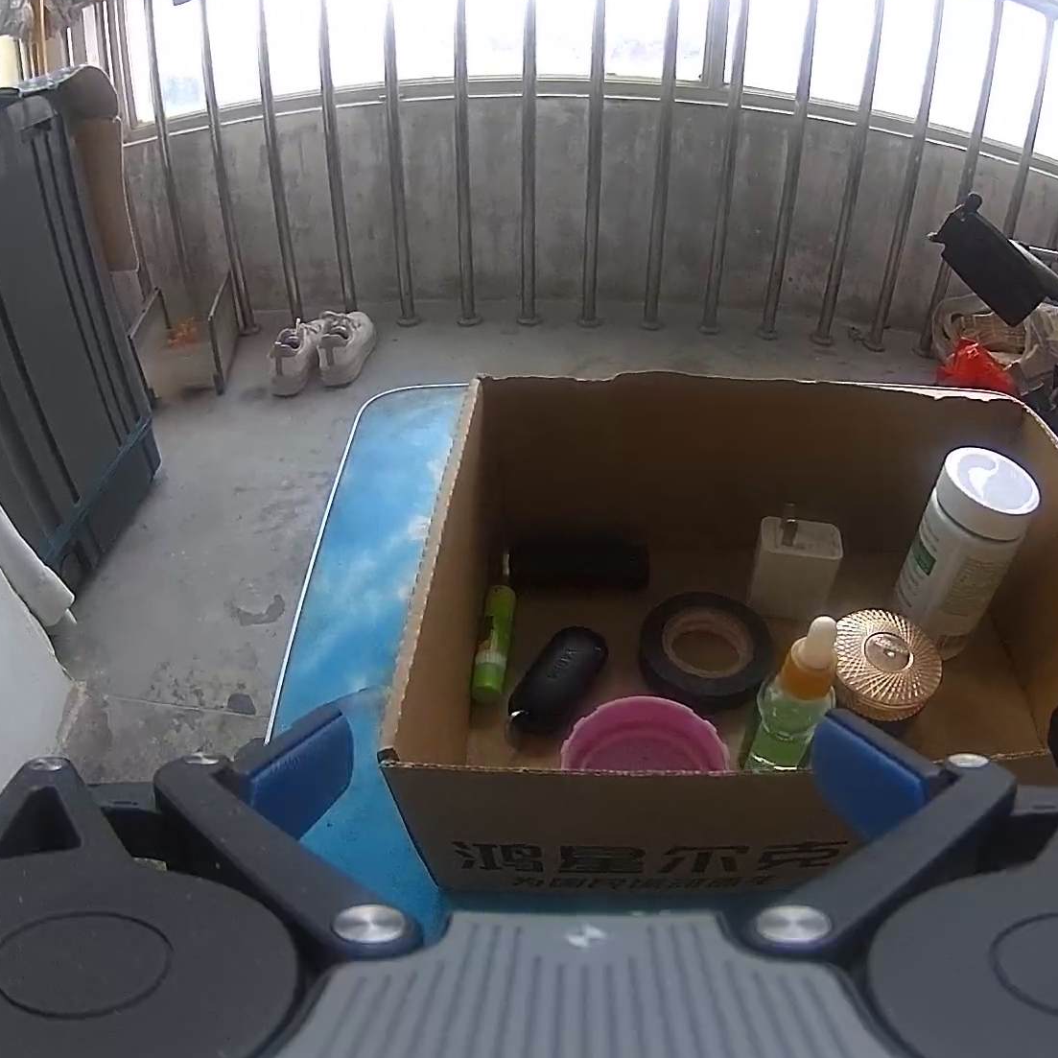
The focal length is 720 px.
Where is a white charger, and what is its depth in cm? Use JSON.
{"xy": [795, 554], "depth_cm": 32.8}
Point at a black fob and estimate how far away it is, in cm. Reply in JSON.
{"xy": [563, 677], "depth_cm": 31.2}
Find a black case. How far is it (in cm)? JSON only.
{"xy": [577, 564], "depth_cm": 36.3}
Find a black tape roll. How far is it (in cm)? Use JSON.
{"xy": [704, 650], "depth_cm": 33.5}
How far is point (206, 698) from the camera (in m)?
0.823
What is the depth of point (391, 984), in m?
0.050
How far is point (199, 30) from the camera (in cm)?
122.6
